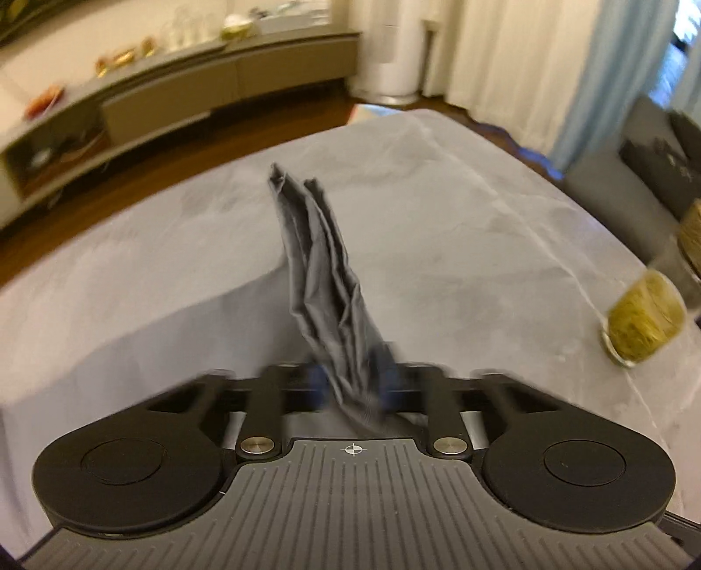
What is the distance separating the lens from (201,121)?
141.4cm

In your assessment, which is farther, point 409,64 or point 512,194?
point 409,64

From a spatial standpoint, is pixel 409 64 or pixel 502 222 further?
pixel 409 64

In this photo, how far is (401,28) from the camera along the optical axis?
1311mm

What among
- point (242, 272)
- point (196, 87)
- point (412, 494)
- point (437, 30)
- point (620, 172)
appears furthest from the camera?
point (437, 30)

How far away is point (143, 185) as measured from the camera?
3.768 ft

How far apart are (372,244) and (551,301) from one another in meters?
0.203

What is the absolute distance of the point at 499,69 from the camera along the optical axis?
1319 millimetres

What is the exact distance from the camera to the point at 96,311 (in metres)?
0.251

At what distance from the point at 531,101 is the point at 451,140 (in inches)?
48.89

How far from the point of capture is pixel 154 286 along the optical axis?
0.909 feet

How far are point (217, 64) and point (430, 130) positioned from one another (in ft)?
3.618

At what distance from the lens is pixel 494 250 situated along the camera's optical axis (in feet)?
1.137

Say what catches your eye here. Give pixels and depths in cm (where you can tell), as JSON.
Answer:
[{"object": "dark grey cloth", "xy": [324, 279]}, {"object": "long low cabinet", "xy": [219, 92], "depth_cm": 116.7}]

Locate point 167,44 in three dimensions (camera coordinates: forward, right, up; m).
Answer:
(1.044, -0.889, 1.103)

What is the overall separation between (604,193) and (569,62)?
2.832 ft

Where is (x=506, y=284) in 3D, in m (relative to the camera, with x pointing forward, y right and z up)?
(0.316, 0.156, -0.005)

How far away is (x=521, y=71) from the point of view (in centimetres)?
123.6
